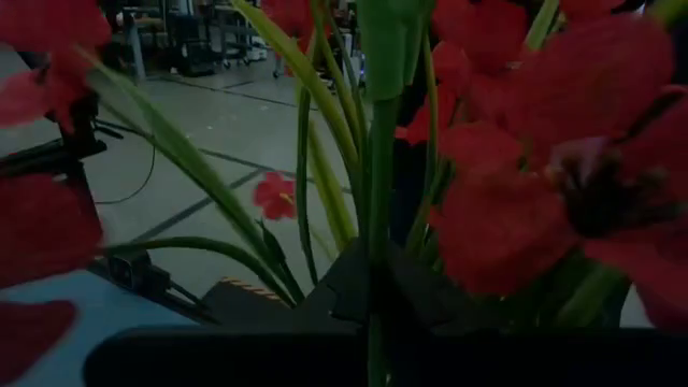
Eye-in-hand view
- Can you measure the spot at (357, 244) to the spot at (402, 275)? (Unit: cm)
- approx. 2 centimeters
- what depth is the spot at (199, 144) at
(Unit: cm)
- approx. 287 centimeters
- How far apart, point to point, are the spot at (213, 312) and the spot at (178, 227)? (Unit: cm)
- approx. 166 centimeters
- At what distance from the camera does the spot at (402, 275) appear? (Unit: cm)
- approx. 8 centimeters
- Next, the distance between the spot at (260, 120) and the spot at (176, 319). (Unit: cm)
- approx. 325 centimeters
